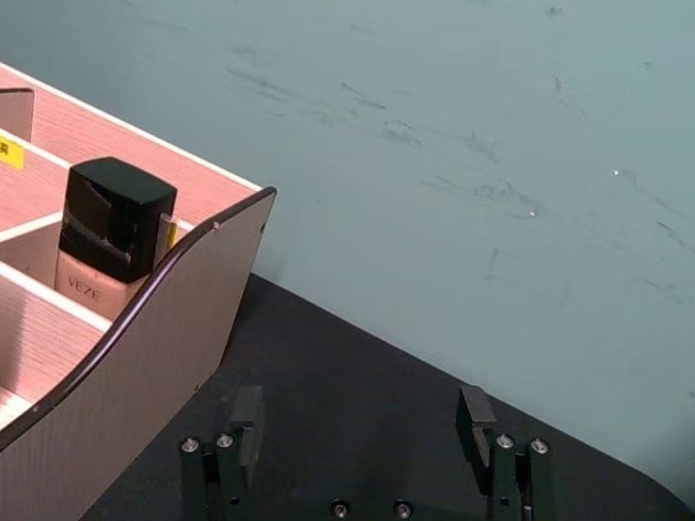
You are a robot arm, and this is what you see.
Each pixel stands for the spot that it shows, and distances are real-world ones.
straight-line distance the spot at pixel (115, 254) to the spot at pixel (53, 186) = 74 mm.
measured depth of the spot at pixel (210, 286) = 237 mm.
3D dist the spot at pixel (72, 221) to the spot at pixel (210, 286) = 68 mm.
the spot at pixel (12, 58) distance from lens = 465 mm.
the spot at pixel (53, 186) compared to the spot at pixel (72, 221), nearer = The spot at pixel (72, 221).
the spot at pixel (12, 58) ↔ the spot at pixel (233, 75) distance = 244 mm.
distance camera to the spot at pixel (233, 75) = 409 mm.
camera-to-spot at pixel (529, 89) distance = 352 mm.
